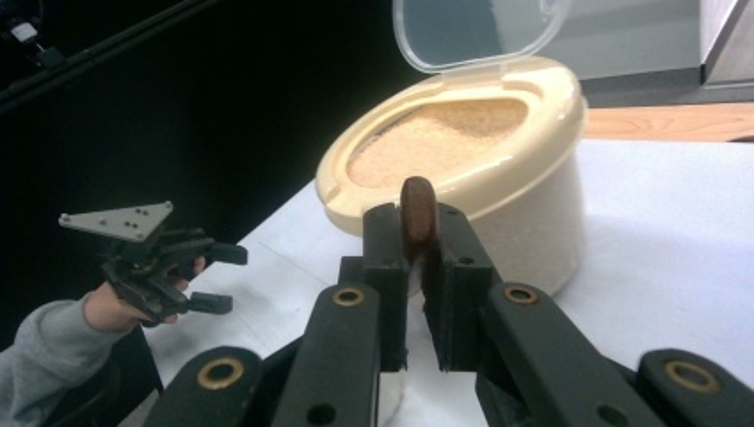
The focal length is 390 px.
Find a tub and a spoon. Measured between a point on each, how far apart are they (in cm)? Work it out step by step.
Tub: at (497, 177), depth ~ 21.2 cm
Spoon: at (417, 212), depth ~ 8.9 cm
Offset in the image plane ~ 6.0 cm
Depth offset = 21.2 - 8.9 = 12.3 cm
Distance = sqrt(offset in the image plane**2 + depth offset**2) = sqrt(6.0**2 + 12.3**2) = 13.7 cm
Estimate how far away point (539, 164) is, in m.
0.215
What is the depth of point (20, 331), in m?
0.416
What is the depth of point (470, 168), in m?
0.219
